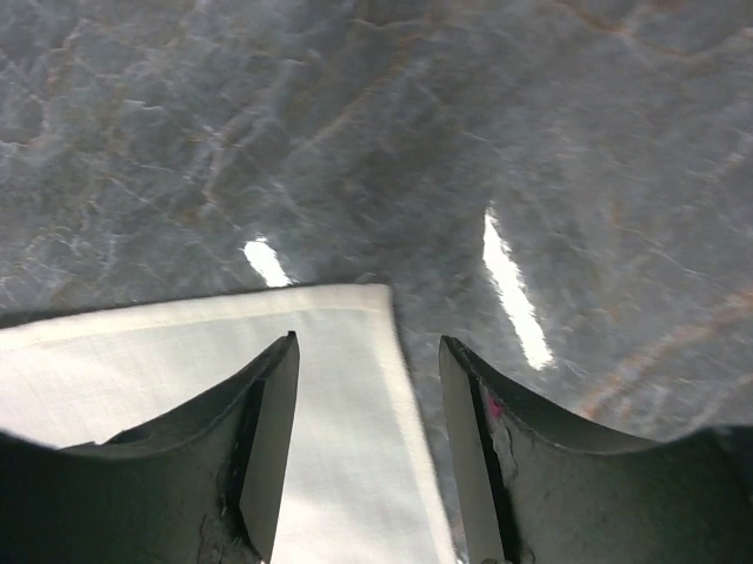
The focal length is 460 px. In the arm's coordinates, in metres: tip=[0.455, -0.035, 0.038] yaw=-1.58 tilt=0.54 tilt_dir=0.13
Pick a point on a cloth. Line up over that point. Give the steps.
Cloth: pixel (87, 376)
Going straight down, the gripper lands at: (374, 318)
Gap right in the picture ≈ -0.121 m
Gap up in the picture ≈ -0.030 m
Picture right, in the arm's axes = (cos(yaw), sin(yaw)) = (cos(-1.58), sin(-1.58)) = (-0.009, -1.000)
Picture up, in the arm's axes = (-sin(yaw), cos(yaw)) = (1.000, -0.009)
Move = gap right × picture right + gap up × picture up = -0.121 × (-0.009, -1.000) + (-0.030) × (1.000, -0.009) = (-0.029, 0.121) m
Target = tip + move = (0.455, -0.035) + (-0.029, 0.121) = (0.426, 0.086) m
Length of the move = √((-0.029)² + 0.121²) = 0.124 m
Lined up to begin with (within 0.02 m)? 0.124 ≥ 0.02, so no
